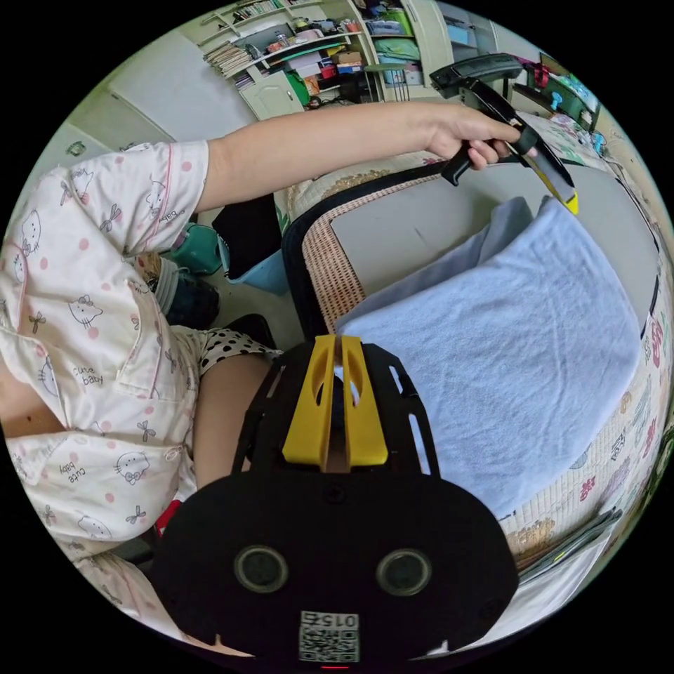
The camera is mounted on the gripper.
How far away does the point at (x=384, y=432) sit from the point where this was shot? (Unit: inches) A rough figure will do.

around 3 inches

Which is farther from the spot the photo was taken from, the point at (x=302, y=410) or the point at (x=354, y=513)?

the point at (x=302, y=410)

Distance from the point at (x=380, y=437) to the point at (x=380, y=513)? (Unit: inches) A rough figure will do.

around 1 inch

